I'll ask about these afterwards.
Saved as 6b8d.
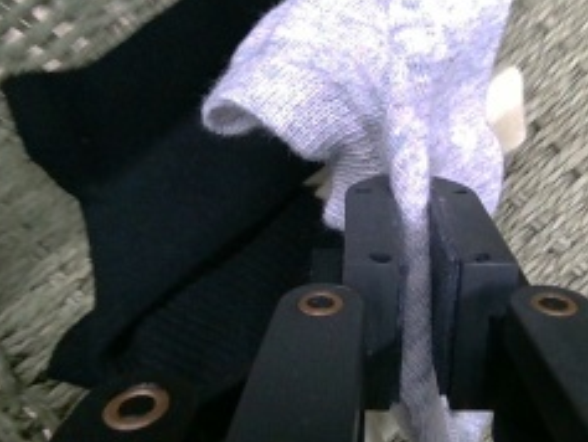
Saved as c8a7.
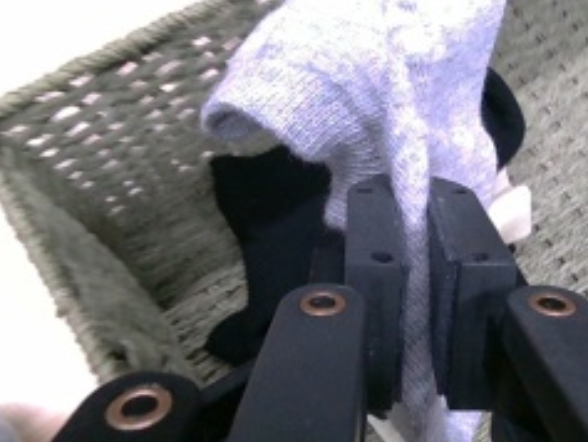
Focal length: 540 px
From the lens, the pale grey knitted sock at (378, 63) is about 10.6 cm away.
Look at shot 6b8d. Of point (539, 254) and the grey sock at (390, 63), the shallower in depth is the grey sock at (390, 63).
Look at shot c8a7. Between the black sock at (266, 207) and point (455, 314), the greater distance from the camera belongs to the black sock at (266, 207).
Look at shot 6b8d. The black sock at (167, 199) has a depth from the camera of 16.6 cm.
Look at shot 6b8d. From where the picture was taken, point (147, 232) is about 16.6 cm away.
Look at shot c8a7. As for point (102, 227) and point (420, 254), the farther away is point (102, 227).
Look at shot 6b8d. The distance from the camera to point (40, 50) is 17.4 cm.
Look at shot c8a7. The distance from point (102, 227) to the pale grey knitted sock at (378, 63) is 17.1 cm.
